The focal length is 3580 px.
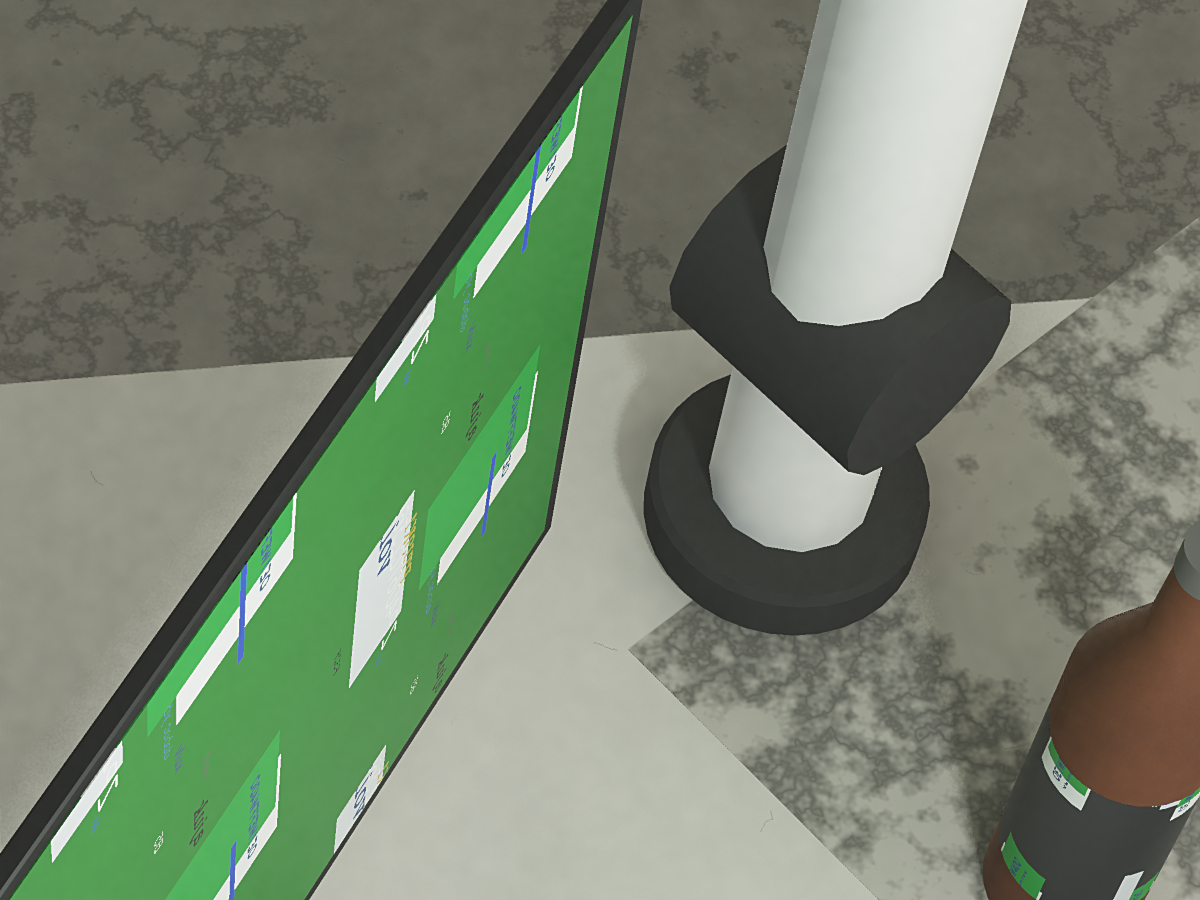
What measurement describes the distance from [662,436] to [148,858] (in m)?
0.598

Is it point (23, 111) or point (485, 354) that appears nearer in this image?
point (485, 354)

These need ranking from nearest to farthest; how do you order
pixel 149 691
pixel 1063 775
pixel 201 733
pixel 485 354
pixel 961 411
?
1. pixel 149 691
2. pixel 201 733
3. pixel 485 354
4. pixel 1063 775
5. pixel 961 411

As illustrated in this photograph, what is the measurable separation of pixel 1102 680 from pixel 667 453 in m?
0.317

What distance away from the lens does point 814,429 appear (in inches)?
62.82

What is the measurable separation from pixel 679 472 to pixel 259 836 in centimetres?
45.4

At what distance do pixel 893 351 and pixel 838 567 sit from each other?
0.635 feet

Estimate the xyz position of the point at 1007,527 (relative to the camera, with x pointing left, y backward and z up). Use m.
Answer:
(-0.203, -1.785, -0.039)

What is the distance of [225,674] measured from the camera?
1.183 meters

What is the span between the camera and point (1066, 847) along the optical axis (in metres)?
1.582

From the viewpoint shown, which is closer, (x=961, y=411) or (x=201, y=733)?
(x=201, y=733)

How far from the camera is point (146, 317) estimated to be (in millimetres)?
2840

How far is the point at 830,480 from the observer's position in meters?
1.672

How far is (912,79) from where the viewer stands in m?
1.419

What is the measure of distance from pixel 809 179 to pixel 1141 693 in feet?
0.838

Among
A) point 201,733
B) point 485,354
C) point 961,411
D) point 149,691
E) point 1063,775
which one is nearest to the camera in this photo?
point 149,691

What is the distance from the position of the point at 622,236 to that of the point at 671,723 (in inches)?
49.71

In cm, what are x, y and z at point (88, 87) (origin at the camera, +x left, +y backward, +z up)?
(42.3, -295.8, 30.0)

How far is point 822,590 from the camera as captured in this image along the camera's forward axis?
1.713m

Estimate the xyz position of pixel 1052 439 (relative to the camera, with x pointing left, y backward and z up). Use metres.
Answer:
(-0.230, -1.817, 0.005)

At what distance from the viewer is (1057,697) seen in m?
1.540

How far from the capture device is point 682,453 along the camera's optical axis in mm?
1747
